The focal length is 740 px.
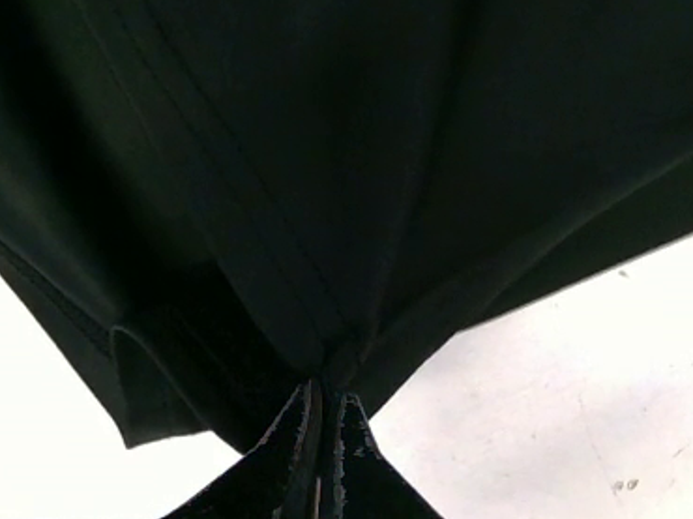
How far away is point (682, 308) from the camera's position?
225 millimetres

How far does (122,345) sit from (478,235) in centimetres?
9.7

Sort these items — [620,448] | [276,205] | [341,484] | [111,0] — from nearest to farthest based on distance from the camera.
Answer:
[341,484]
[111,0]
[276,205]
[620,448]

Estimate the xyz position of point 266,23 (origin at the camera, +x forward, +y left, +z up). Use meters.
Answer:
(0.173, 0.018, 0.054)

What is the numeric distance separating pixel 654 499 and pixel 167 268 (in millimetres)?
190

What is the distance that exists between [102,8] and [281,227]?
0.064 m

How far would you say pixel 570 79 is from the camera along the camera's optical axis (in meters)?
0.186

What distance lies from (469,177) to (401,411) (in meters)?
0.079

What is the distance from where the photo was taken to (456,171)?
0.190 meters

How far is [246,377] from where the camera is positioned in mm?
187

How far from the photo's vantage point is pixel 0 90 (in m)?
0.167

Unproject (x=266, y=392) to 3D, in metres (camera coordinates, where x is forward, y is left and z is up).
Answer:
(0.187, 0.020, -0.034)

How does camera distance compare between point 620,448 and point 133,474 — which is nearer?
point 133,474

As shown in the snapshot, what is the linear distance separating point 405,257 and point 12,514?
5.82 inches

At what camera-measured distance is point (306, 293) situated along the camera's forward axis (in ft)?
0.623

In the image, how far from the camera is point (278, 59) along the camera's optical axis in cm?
17.7

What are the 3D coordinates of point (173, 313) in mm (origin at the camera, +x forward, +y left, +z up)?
(189, 44, -14)

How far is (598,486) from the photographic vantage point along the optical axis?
9.84 inches

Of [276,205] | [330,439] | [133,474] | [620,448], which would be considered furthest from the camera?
[620,448]

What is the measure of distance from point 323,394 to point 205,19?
0.091 m

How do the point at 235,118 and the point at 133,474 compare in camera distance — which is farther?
the point at 133,474

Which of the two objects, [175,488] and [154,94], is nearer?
[154,94]

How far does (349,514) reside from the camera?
0.082 meters
